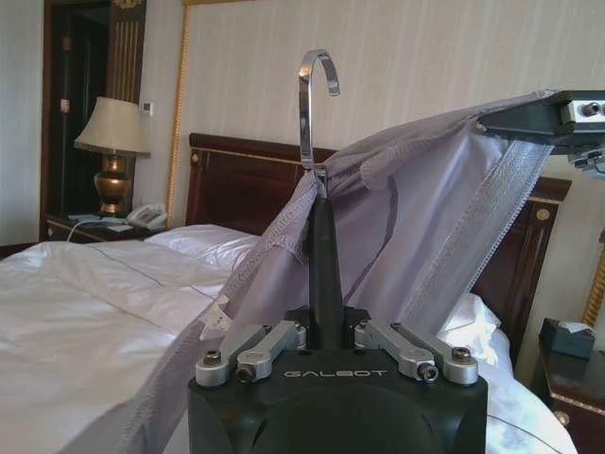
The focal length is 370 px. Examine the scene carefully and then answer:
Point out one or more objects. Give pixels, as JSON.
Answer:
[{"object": "shirt", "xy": [416, 218]}]

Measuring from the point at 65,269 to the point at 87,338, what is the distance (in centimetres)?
54.6

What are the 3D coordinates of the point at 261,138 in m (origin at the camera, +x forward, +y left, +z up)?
(2.131, 0.245, 0.535)

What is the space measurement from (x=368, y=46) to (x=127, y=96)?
1.74m

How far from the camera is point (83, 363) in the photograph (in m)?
0.82

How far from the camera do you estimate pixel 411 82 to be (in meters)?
1.73

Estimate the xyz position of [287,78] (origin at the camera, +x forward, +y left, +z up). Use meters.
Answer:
(2.018, 0.089, 0.837)

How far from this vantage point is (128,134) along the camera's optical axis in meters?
2.27

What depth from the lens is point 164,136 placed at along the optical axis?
8.133 feet

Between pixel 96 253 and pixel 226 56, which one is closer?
pixel 96 253

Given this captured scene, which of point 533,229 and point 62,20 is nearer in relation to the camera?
point 533,229

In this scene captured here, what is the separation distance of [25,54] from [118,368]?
10.704 ft

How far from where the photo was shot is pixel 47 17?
2949 millimetres

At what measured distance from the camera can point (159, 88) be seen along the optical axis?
97.19 inches

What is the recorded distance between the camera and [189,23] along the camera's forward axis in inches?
90.45

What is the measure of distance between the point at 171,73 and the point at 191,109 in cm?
29.6

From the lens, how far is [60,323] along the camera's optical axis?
99.1 cm

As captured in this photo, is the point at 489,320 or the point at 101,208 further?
the point at 101,208
